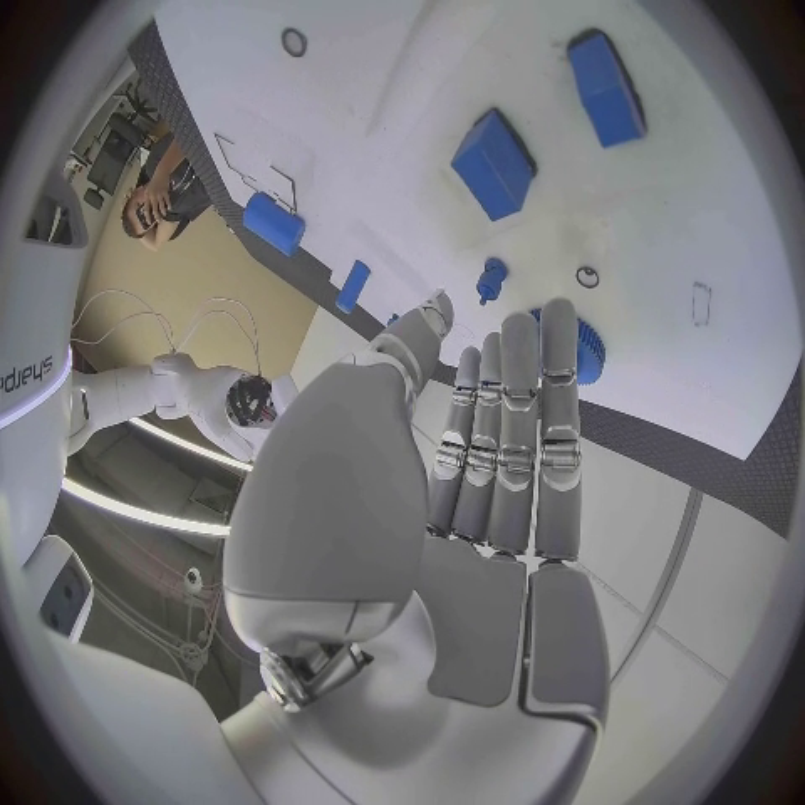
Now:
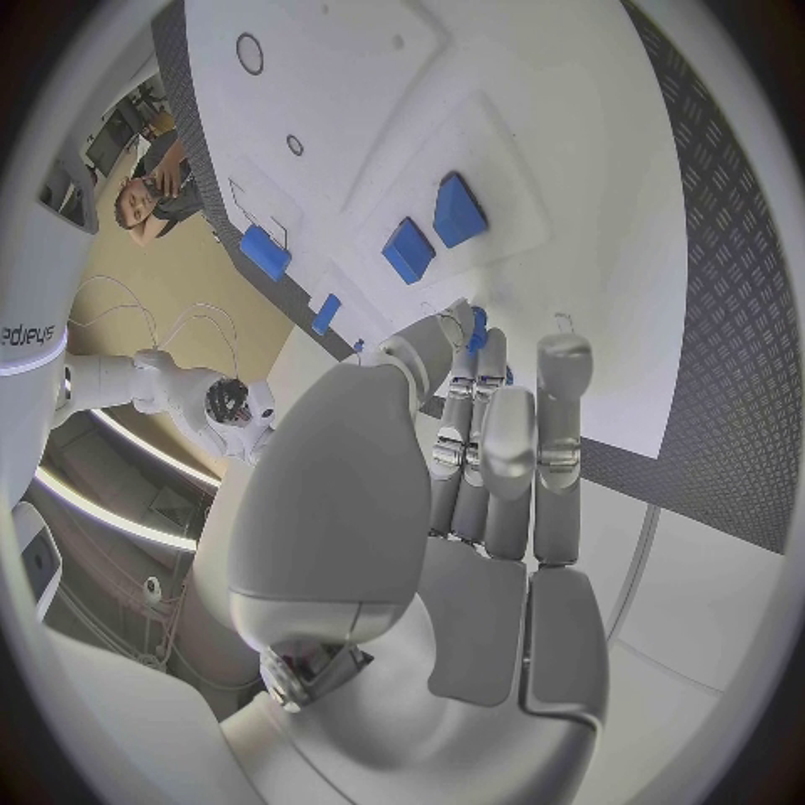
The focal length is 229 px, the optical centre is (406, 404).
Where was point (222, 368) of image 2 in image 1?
[243, 364]
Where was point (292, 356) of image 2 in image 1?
[317, 343]
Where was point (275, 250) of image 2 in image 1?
[284, 217]
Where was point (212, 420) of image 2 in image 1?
[234, 424]
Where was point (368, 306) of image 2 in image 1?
[406, 269]
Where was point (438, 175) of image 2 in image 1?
[554, 37]
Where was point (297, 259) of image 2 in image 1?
[312, 224]
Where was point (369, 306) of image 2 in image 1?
[408, 269]
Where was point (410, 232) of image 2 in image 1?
[496, 133]
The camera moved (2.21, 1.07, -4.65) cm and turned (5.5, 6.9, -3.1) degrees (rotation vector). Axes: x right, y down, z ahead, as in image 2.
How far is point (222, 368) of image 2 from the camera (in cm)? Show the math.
Same point in image 1: (243, 364)
Lens distortion: too large to triangulate
Depth by eye ~ 150.5 cm
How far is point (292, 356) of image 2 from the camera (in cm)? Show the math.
Same point in image 1: (317, 343)
Lens distortion: too large to triangulate
Depth by eye ~ 192.5 cm
